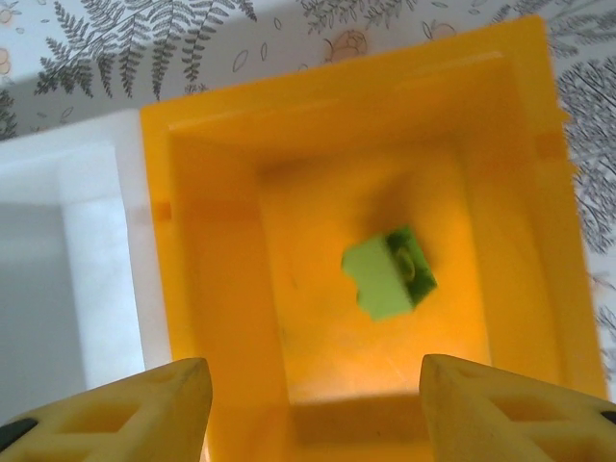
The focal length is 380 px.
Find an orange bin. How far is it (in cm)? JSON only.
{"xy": [217, 289], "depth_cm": 13.2}
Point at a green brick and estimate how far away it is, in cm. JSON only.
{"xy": [388, 272], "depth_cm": 14.7}
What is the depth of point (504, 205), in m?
0.13
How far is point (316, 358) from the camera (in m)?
0.18
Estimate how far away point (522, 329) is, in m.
0.13
